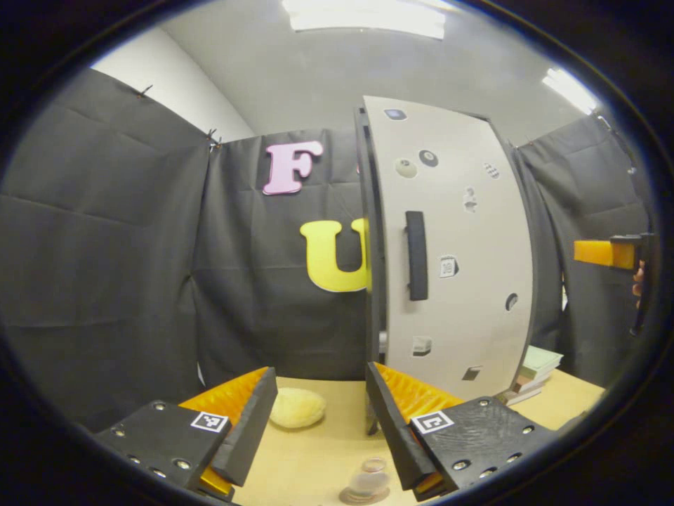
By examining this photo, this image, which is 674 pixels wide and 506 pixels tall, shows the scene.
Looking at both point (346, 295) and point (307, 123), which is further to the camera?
point (307, 123)

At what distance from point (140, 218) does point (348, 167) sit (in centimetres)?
93.0

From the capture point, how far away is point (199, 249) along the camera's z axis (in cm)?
86.6

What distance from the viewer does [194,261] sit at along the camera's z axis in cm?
85.5

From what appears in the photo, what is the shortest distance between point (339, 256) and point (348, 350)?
0.419 meters

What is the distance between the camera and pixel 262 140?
1043 mm

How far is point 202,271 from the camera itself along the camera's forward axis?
2.777ft

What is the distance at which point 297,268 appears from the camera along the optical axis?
0.855 meters

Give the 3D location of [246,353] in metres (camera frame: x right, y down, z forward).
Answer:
(-0.387, 0.494, 0.825)

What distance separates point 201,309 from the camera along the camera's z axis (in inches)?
32.67

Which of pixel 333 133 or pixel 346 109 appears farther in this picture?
pixel 346 109

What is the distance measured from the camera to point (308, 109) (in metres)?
2.001

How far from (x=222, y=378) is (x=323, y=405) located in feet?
1.961

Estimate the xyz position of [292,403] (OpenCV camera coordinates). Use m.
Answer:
(-0.110, 0.455, 0.462)

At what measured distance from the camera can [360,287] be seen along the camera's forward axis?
2.664 feet

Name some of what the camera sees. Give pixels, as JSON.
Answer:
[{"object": "wooden table", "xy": [323, 457]}, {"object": "small clear bottle", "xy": [369, 479]}]

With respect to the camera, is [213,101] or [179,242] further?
[213,101]

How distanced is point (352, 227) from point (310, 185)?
0.297 metres
